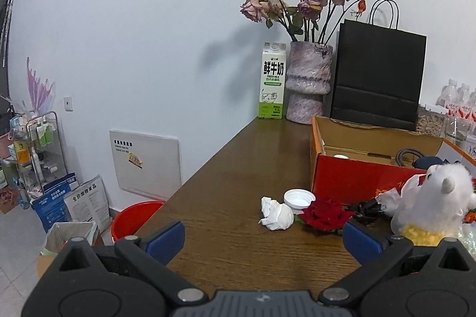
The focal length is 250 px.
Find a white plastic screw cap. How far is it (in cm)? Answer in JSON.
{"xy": [299, 198], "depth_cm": 32.0}
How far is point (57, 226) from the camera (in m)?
0.738
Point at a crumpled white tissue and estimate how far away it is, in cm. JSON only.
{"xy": [276, 213], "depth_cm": 28.0}
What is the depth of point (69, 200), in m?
0.975
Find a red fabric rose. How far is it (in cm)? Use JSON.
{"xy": [324, 214], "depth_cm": 26.8}
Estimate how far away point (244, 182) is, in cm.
38.5
